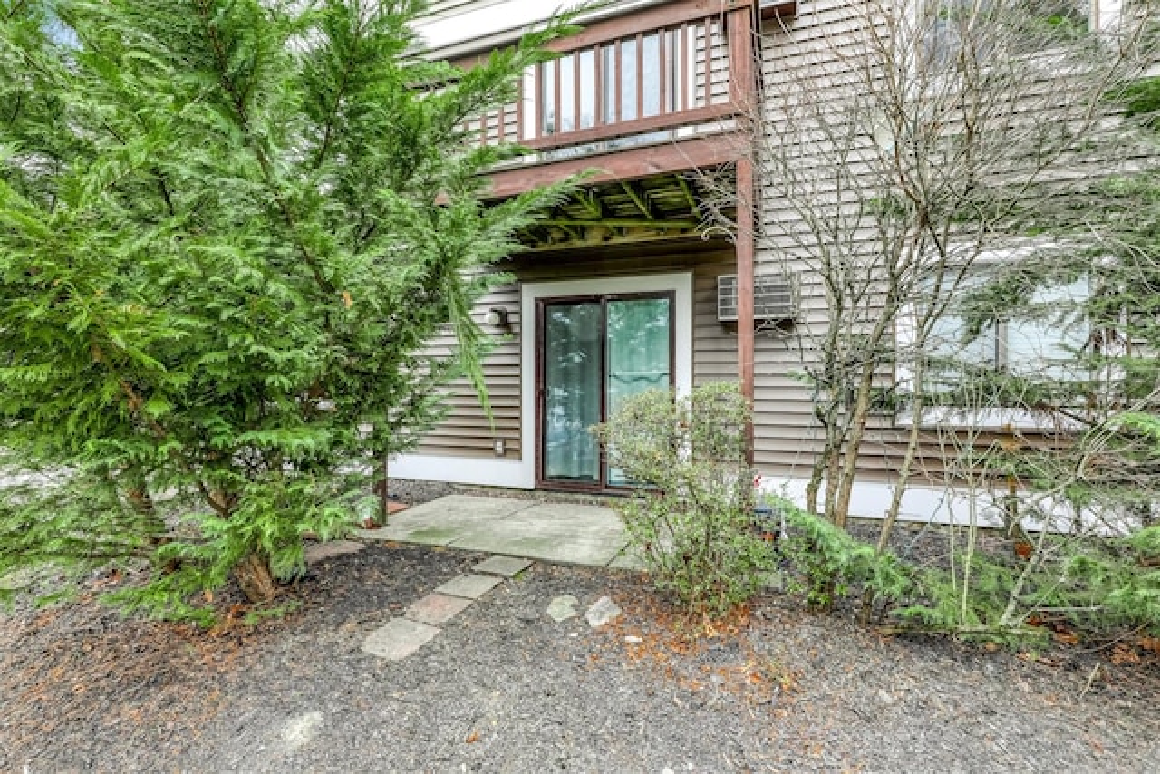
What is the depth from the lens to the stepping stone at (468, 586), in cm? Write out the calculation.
Edges: (434, 591), (502, 578)
Real size parallel to the image plane ≈ 38.2 cm
Apparent size = √((502 − 434)² + (591 − 578)²) = 69 px
Focal length ≈ 530 px
Depth = focal length × real size / apparent size = 530 × 38.2 / 69 = 293.4 cm
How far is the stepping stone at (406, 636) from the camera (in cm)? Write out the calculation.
Edges: (362, 648), (440, 630)
Real size parallel to the image plane ≈ 36.8 cm
Apparent size = √((440 − 362)² + (648 − 630)²) = 80 px
Depth = focal length × real size / apparent size = 530 × 36.8 / 80 = 243.8 cm
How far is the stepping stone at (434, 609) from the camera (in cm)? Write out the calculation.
Edges: (404, 616), (471, 600)
Real size parallel to the image plane ≈ 34.9 cm
Apparent size = √((471 − 404)² + (616 − 600)²) = 69 px
Depth = focal length × real size / apparent size = 530 × 34.9 / 69 = 268.1 cm
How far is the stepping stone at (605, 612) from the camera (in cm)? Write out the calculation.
Edges: (588, 625), (615, 602)
Real size parallel to the image plane ≈ 17.3 cm
Apparent size = √((615 − 588)² + (625 − 602)²) = 35 px
Depth = focal length × real size / apparent size = 530 × 17.3 / 35 = 262.0 cm
